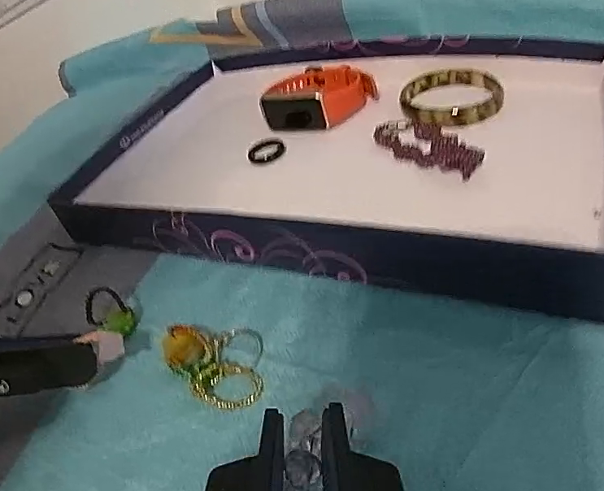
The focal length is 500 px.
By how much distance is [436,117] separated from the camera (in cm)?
25.9

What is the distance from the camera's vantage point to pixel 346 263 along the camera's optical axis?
0.189 m

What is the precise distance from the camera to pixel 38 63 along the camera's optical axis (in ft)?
2.230

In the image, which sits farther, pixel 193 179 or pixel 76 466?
pixel 193 179

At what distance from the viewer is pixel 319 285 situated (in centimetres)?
20.2

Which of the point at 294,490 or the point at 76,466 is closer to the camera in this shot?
the point at 294,490

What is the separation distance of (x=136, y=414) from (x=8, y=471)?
2.72 inches

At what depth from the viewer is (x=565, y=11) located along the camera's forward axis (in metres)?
0.314

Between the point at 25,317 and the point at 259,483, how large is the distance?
221mm

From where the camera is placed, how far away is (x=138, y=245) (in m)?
0.257

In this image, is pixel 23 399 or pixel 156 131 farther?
pixel 156 131

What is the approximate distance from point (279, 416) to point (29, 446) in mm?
137

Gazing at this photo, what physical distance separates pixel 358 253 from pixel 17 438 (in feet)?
0.555

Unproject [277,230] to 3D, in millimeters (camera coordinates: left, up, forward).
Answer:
(9, 6, 193)

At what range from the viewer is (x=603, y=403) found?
0.414 ft

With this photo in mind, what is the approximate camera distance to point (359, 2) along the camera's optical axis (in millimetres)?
396

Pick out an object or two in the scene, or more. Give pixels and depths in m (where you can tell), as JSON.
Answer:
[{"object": "black ring", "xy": [265, 153]}, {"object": "orange smartwatch", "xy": [315, 100], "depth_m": 0.280}, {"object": "green bead ring", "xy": [117, 318]}, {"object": "dark blue box", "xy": [377, 271], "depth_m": 0.184}, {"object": "gold bangle", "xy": [449, 97]}, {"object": "clear crystal bracelet", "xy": [304, 470]}]

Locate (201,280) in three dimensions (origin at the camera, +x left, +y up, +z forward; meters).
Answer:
(0.046, -0.016, 0.226)
